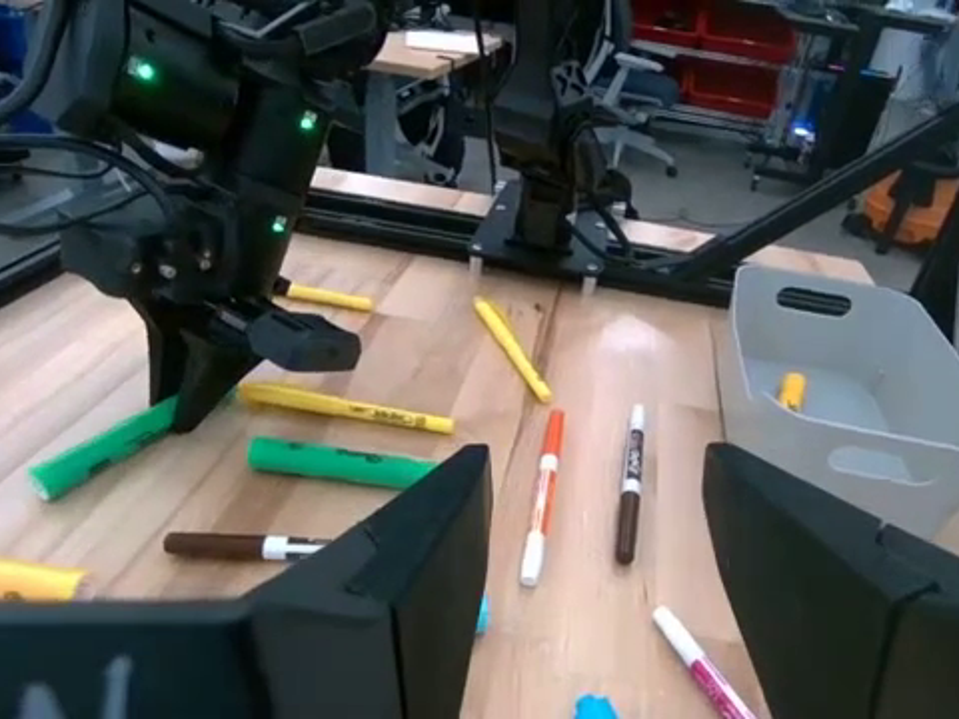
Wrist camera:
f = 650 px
lateral correction for the yellow marker at <262, 392>	Left: 19.4 cm
lateral correction for the pink marker at <714, 680>	Right: 6.6 cm
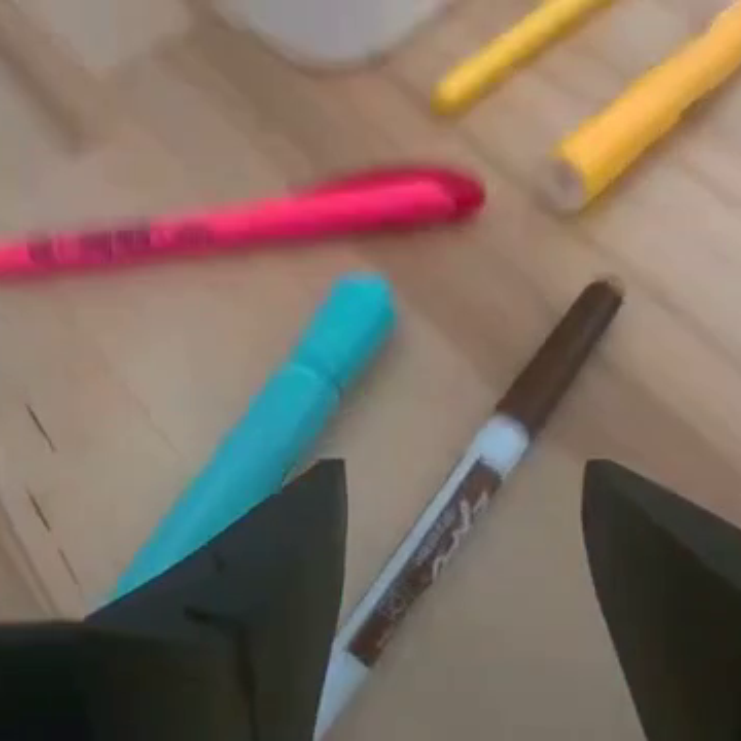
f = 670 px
lateral correction for the pink marker at <420, 196>	Left: 0.7 cm
lateral correction for the light blue marker at <274, 433>	Left: 4.0 cm
